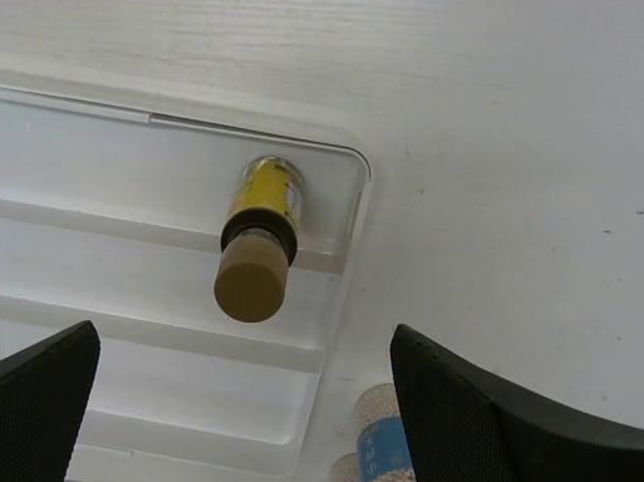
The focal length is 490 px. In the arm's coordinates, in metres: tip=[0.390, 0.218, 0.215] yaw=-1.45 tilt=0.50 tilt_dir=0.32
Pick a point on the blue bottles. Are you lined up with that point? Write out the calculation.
Blue bottles: pixel (387, 455)
Spot straight below the gripper: (260, 280)
Gap right in the picture: about 0.074 m
Gap up in the picture: about -0.160 m
Picture right, in the arm's axes = (cos(yaw), sin(yaw)) = (cos(-1.45), sin(-1.45)) = (0.121, -0.993)
Picture up, in the arm's axes = (-sin(yaw), cos(yaw)) = (0.993, 0.121)
Move = gap right * picture right + gap up * picture up = 0.074 * (0.121, -0.993) + (-0.160) * (0.993, 0.121) = (-0.150, -0.093) m
New position = tip + move = (0.390, 0.218) + (-0.150, -0.093) = (0.240, 0.125) m
Distance to move = sqrt((-0.150)^2 + (-0.093)^2) = 0.176 m
Lined up (within 0.02 m)? 0.176 >= 0.02, so no
